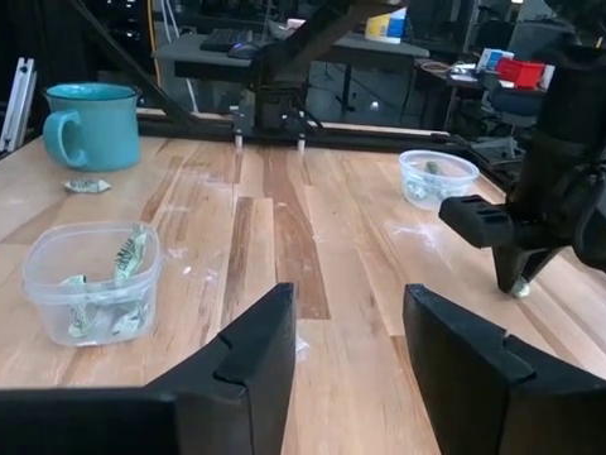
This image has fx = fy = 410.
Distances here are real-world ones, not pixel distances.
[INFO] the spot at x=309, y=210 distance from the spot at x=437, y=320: 43.3 centimetres
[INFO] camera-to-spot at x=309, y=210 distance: 51.2 centimetres
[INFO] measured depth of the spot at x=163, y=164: 59.7 centimetres
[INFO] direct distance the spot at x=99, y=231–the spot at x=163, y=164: 30.1 centimetres
